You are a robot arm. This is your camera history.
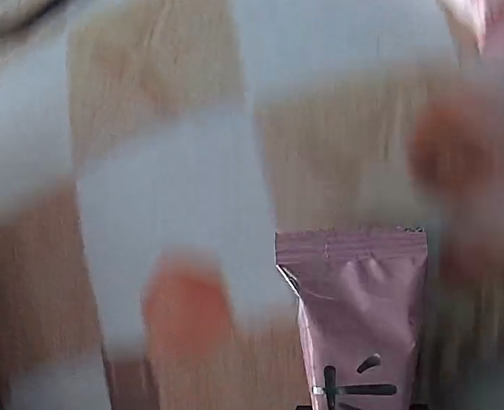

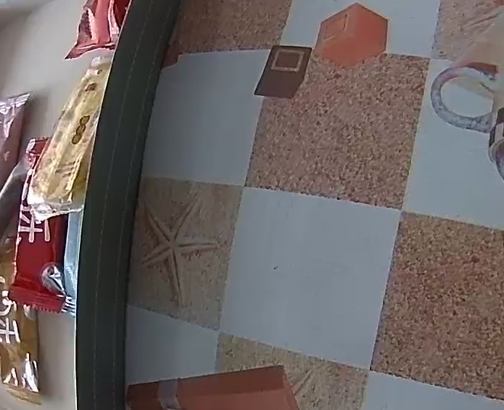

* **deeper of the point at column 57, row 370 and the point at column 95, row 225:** The point at column 57, row 370.
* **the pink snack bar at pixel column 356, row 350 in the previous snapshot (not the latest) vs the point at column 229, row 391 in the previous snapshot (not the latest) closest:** The pink snack bar at pixel column 356, row 350 in the previous snapshot (not the latest).
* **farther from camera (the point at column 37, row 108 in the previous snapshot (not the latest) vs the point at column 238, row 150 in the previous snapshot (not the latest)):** The point at column 37, row 108 in the previous snapshot (not the latest).
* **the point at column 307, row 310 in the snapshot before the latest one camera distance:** 0.097 m.
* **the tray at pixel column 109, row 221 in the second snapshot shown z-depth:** 0.211 m.
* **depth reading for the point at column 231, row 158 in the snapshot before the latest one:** 0.132 m.
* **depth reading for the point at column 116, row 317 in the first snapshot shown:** 0.137 m.
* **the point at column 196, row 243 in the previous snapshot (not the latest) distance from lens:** 0.132 m.
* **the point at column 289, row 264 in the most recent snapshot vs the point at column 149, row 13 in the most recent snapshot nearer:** The point at column 289, row 264 in the most recent snapshot.
